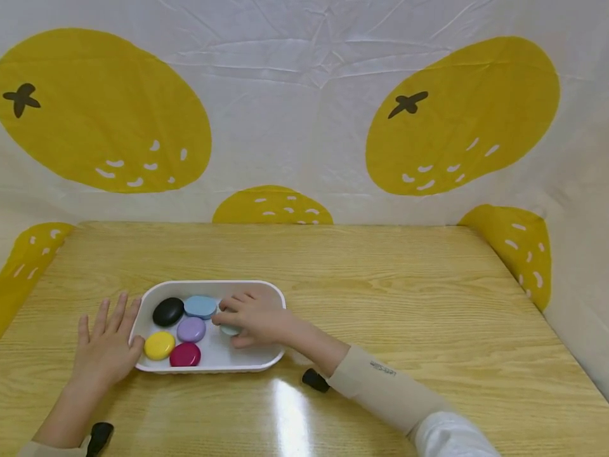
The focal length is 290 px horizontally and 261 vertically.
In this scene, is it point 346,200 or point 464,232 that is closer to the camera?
point 346,200

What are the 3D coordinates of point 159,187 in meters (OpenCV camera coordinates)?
(-0.312, -0.099, 0.603)

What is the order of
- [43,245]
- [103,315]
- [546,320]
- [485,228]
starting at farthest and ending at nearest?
[485,228]
[546,320]
[43,245]
[103,315]

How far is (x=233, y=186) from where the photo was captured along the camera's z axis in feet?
2.064

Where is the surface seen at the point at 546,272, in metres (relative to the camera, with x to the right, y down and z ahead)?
(0.465, 0.095, 0.624)

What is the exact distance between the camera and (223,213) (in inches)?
27.38

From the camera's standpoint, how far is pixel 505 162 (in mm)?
671

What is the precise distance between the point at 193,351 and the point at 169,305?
4.15 inches

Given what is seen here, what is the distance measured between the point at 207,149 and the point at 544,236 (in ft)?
2.244

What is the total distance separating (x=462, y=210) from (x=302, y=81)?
1.784 feet

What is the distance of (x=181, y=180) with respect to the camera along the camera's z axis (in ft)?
1.950

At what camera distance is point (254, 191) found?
646 mm

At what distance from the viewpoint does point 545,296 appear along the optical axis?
0.634 m

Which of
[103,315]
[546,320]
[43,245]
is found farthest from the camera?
[546,320]

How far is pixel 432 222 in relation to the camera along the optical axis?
79.8cm

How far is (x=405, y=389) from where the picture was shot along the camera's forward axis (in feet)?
1.247

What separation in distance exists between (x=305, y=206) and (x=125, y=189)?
1.312ft

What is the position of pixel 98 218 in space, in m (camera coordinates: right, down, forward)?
(-0.489, -0.026, 0.650)

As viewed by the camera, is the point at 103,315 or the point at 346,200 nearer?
the point at 103,315

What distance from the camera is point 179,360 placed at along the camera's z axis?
0.454 metres

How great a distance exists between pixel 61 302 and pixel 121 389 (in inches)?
8.85

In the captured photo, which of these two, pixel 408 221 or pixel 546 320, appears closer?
pixel 546 320

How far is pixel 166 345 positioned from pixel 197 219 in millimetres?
335
